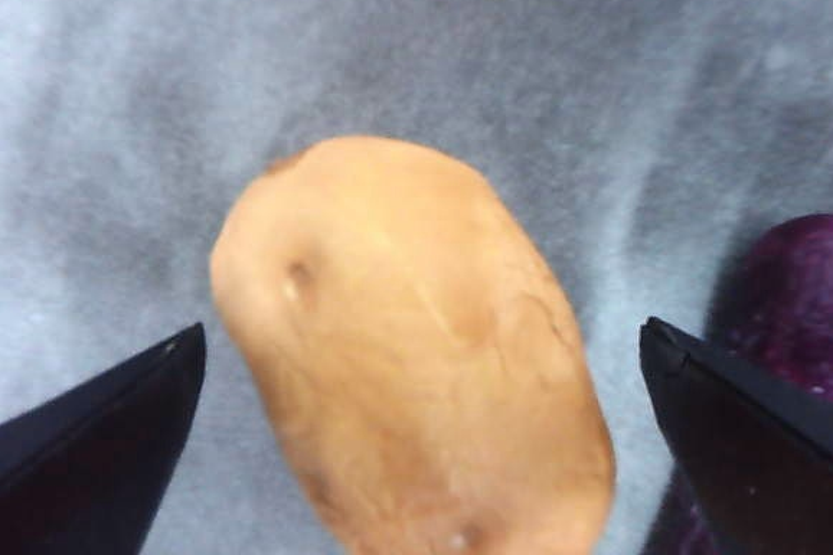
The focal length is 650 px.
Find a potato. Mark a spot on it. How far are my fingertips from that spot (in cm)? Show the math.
Where the fingertips would meet: pixel (424, 342), depth ≈ 13.3 cm
Potato: pixel (402, 325), depth ≈ 10.2 cm
Forward = object depth − fingertip depth = 10.2 − 13.3 = -3.1 cm
Right of the fingertips ≈ -0.3 cm
Down from the fingertips ≈ -0.9 cm
Total distance = √(forward² + right² + down²) = √((-3.1)² + (-0.3)² + (-0.9)²) = 3.2 cm
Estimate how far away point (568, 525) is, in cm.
11.4
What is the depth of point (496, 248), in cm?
10.9
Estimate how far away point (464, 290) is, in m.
0.10
